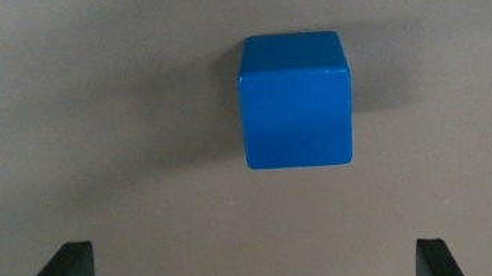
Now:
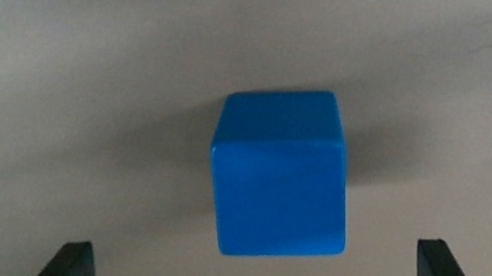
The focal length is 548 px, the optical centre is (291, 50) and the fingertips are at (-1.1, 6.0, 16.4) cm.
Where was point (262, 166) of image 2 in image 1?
[282, 92]
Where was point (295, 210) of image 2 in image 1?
[310, 128]
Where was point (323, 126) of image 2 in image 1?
[331, 57]
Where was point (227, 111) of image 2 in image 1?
[247, 50]
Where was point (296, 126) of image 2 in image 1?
[308, 58]
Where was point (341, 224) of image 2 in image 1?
[349, 137]
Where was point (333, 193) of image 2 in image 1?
[341, 112]
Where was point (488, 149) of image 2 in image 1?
[471, 78]
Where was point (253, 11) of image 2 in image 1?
out of view
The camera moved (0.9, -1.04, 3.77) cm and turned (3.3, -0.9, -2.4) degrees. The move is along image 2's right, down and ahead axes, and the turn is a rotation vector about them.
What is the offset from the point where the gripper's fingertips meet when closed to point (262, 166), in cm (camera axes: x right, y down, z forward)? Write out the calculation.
In image 1: (282, 92)
Lens distortion: small
Corrected for the turn = (282, 92) rotated by (-3.3, 0.9, 2.4) degrees = (288, 124)
Parallax in y = 124 - 166 = -42 px
Pixels from centre = 124 - 50 = 74 px
Depth = (focal length * move down - pixels from centre * move ahead) / parallax = (548 * (-1.04) - 74 * 3.77) / (-42) = (-569.92 - 278.98) / (-42) = -848.9 / (-42) = 20.2 cm
Right of the camera = (x - centre x) * depth / focal length = (262 - 291) * 20.2 / 548 = -1.1 cm
Down from the camera = (y - centre y) * depth / focal length = (166 - 50) * 20.2 / 548 = 4.3 cm
From the fingertips = (right, down, depth) - fingertips = (-1.1, 4.3, 20.2) - (-1.1, 6.0, 16.4) = (0.0, -1.7, 3.8) cm
Would closing now pinch that exact spot? no
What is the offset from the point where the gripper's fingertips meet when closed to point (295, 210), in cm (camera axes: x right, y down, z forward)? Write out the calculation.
In image 1: (310, 128)
Lens distortion: small
Corrected for the turn = (310, 128) rotated by (-3.3, 0.9, 2.4) degrees = (315, 161)
Parallax in y = 161 - 210 = -49 px
Pixels from centre = 161 - 50 = 111 px
Depth = (focal length * move down - pixels from centre * move ahead) / parallax = (548 * (-1.04) - 111 * 3.77) / (-49) = (-569.92 - 418.47) / (-49) = -988.39 / (-49) = 20.2 cm
Right of the camera = (x - centre x) * depth / focal length = (295 - 291) * 20.2 / 548 = 0.1 cm
Down from the camera = (y - centre y) * depth / focal length = (210 - 50) * 20.2 / 548 = 5.9 cm
From the fingertips = (right, down, depth) - fingertips = (0.1, 5.9, 20.2) - (-1.1, 6.0, 16.4) = (1.2, -0.1, 3.8) cm
Would closing now pinch that exact spot? no
